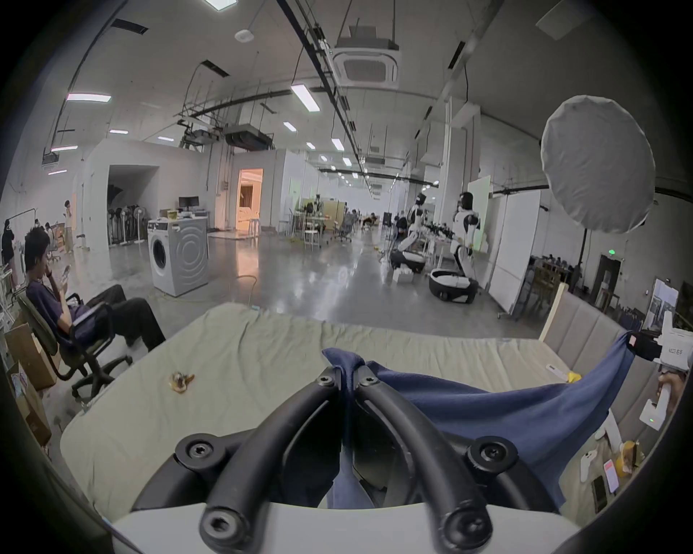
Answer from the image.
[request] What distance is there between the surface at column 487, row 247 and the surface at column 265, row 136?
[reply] approx. 7.085 m
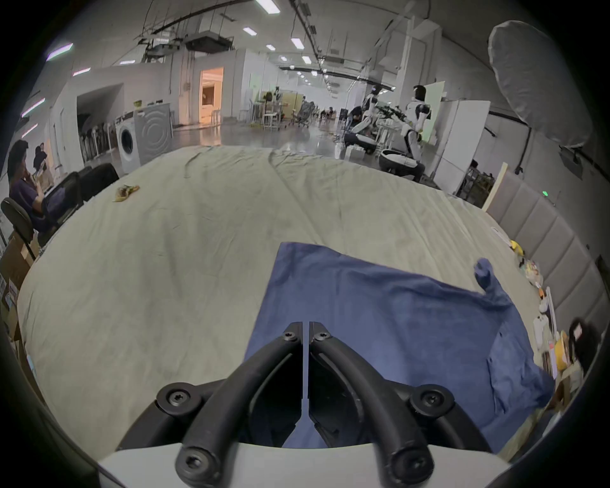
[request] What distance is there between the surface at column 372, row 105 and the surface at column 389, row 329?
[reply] approx. 3.846 m
